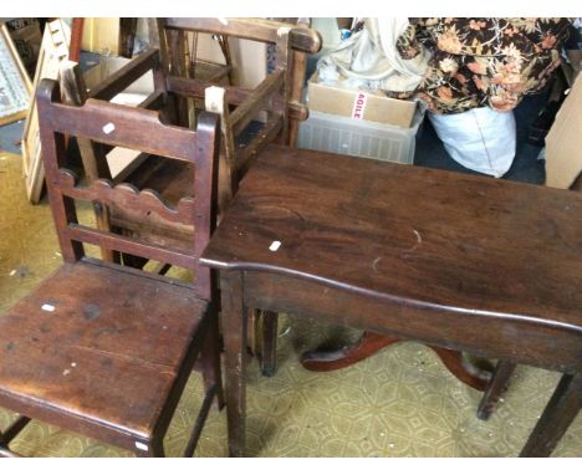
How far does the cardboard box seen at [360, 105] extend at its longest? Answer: 1.3 ft
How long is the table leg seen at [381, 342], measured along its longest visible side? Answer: 1.8 ft
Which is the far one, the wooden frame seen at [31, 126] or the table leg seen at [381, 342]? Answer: the wooden frame
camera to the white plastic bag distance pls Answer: 10.4 ft
